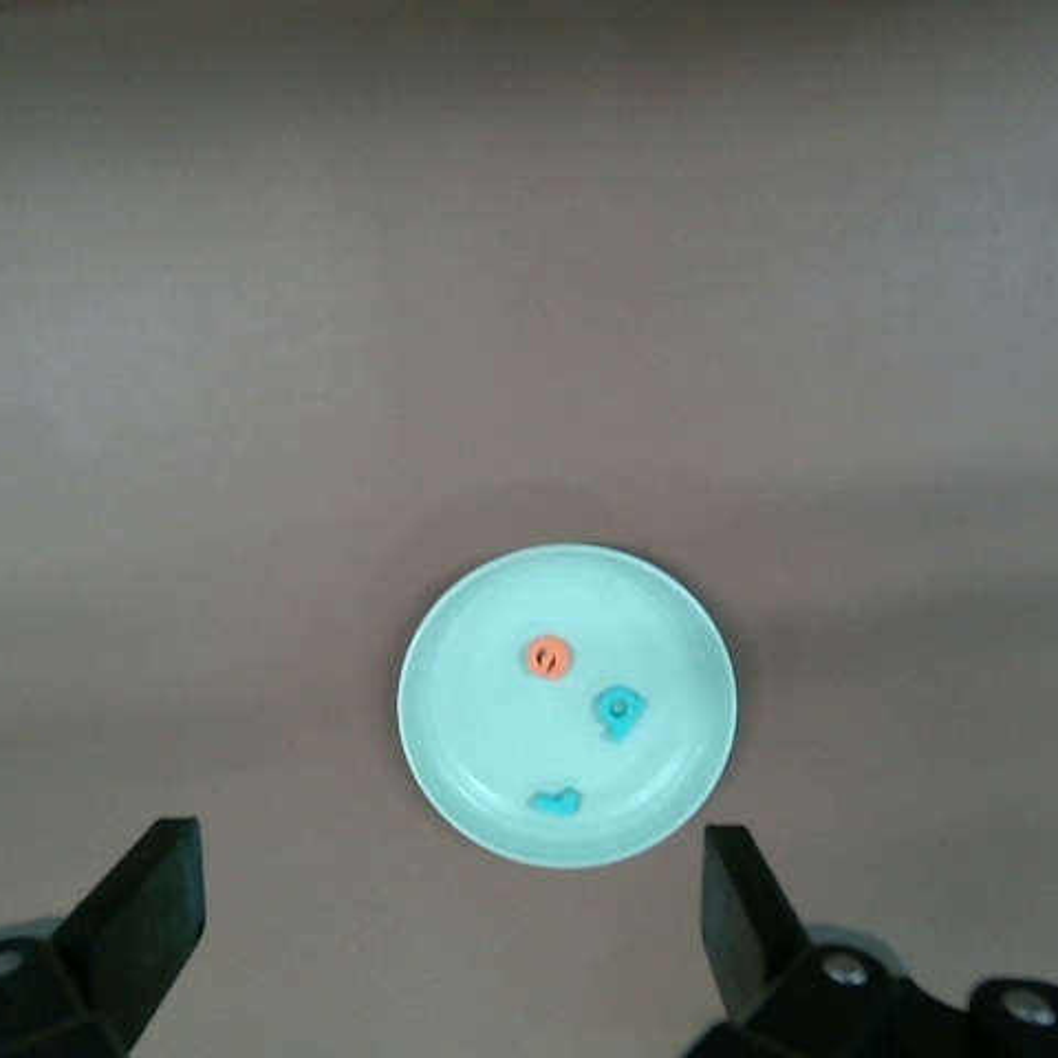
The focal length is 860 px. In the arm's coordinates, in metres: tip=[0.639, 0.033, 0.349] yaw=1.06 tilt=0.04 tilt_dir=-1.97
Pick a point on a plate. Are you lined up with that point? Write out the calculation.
Plate: pixel (567, 684)
Where the gripper would land: (515, 565)
Offset right in the picture ≈ 0.030 m
Offset up in the picture ≈ -0.075 m
Picture right, in the arm's axes = (cos(yaw), sin(yaw)) = (cos(1.06), sin(1.06)) = (0.489, 0.872)
Picture up, in the arm's axes = (-sin(yaw), cos(yaw)) = (-0.872, 0.489)
Move = offset right * picture right + offset up * picture up = 0.030 * (0.489, 0.872) + (-0.075) * (-0.872, 0.489) = (0.080, -0.011) m
Goal = tip + move = (0.639, 0.033) + (0.080, -0.011) = (0.719, 0.022) m
Distance to move = sqrt(0.080^2 + (-0.011)^2) = 0.081 m
Lined up (within 0.02 m)? 0.081 >= 0.02, so no
